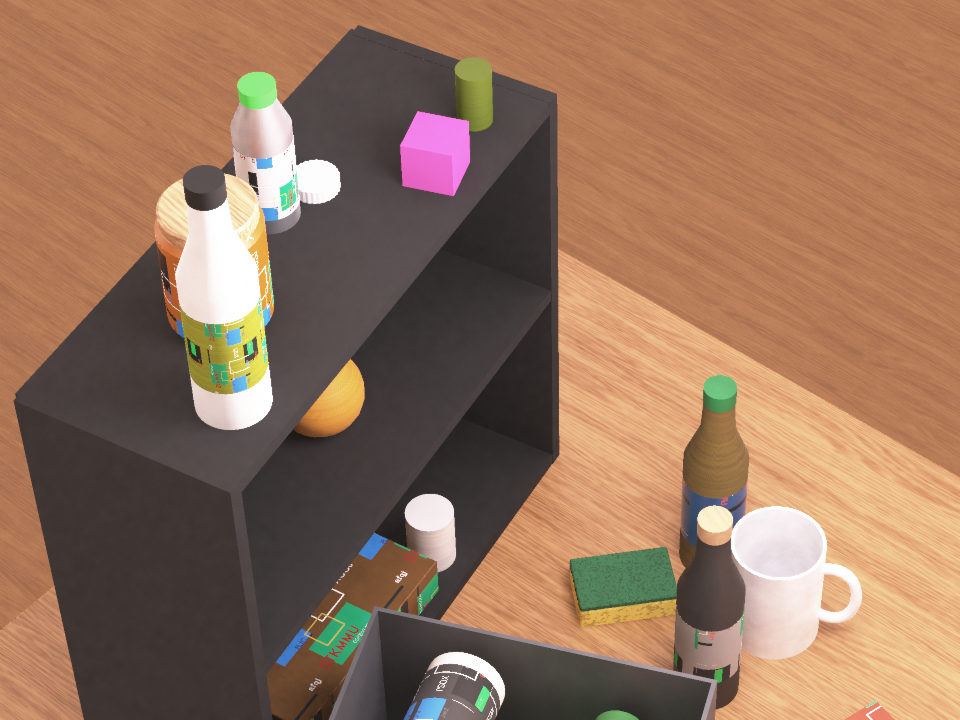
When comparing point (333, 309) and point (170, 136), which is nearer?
point (333, 309)

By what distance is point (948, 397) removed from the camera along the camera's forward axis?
3718 mm

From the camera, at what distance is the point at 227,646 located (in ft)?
7.101

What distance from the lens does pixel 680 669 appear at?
2411mm

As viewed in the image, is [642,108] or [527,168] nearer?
[527,168]

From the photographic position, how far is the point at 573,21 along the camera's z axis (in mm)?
4302

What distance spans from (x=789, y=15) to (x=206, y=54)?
92.9cm

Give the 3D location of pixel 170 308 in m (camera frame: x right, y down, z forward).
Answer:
(-0.242, -0.040, 2.106)

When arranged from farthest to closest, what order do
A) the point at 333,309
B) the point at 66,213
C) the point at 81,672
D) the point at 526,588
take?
the point at 66,213
the point at 526,588
the point at 81,672
the point at 333,309

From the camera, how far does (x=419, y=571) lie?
8.135 ft

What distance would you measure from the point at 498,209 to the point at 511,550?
0.345 m

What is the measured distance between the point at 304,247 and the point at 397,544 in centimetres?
41.2

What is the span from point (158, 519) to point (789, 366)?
71.43 inches

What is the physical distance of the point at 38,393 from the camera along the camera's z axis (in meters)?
2.086

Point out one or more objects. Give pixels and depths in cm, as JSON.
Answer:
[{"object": "bottle", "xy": [713, 463], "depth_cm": 243.1}]

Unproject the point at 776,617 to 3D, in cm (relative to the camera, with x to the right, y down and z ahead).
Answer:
(26.7, 23.2, 242.7)

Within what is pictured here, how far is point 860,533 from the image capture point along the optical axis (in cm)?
257.2

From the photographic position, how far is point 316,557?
7.410ft
